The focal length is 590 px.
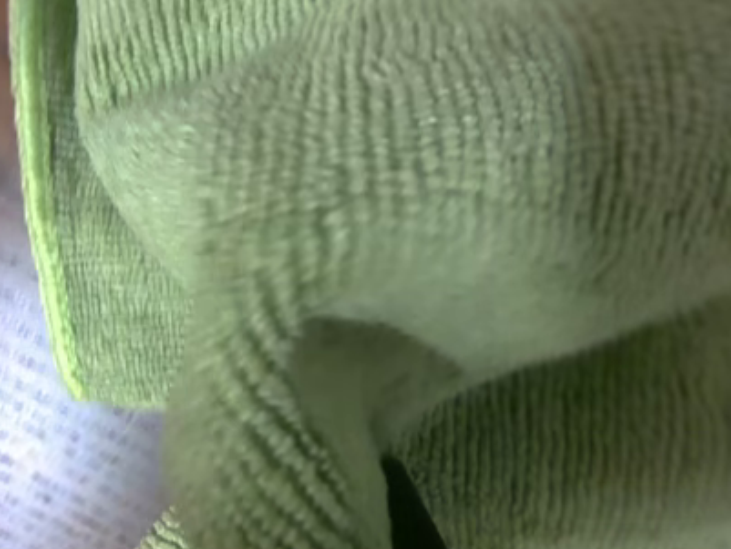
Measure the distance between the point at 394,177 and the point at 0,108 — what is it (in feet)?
0.254

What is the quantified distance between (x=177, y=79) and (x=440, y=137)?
0.045 m

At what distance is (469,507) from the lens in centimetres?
10.8

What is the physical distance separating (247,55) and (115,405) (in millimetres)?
69

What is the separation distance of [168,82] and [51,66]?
20 mm

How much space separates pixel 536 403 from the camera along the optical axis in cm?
10.7

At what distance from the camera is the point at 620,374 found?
10.7 centimetres

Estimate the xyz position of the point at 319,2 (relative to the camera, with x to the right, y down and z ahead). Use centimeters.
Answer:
(-0.8, -4.6, 10.0)

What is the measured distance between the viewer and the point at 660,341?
10.7cm

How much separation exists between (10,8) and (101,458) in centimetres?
8.5

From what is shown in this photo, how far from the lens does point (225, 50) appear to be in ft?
0.319

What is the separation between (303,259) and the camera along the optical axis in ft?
0.258

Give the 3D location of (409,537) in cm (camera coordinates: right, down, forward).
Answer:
(0.5, 3.0, 6.8)

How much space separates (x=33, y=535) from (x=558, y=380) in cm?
10.8

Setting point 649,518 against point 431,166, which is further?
point 649,518

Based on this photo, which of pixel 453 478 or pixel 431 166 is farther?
pixel 453 478

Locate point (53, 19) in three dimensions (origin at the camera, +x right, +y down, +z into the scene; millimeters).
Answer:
(-51, -42, 96)

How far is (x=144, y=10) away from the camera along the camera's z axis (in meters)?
0.096

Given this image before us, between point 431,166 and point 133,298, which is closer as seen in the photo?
point 431,166

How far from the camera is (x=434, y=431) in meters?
0.106

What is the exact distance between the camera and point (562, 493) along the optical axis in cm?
10.8
